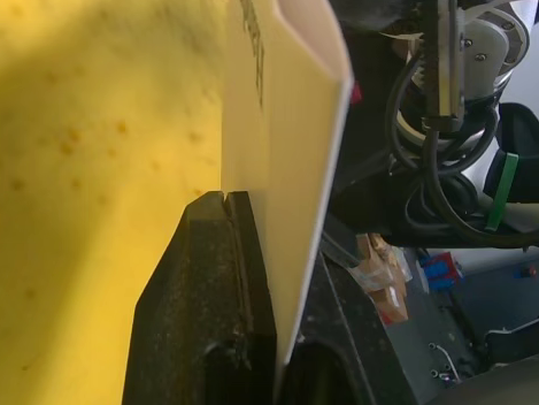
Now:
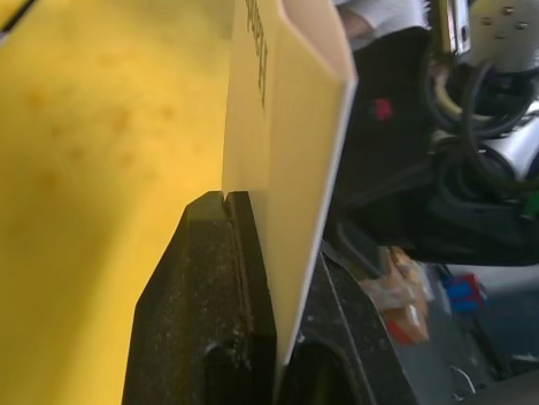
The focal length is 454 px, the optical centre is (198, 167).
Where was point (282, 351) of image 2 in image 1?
on the gripper
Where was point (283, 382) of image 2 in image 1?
on the gripper
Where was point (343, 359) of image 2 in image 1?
on the gripper
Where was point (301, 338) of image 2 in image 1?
on the gripper
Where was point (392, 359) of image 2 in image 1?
on the gripper
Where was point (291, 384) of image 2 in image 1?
on the gripper
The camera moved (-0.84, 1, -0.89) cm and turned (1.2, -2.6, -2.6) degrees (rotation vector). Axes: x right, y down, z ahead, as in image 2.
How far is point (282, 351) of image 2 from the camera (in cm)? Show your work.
Match in image 1: it moves with the camera, so can't triangulate
Estimated depth ≈ 5.7 cm
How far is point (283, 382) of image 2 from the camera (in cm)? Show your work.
Match in image 1: it moves with the camera, so can't triangulate
Estimated depth ≈ 6.0 cm
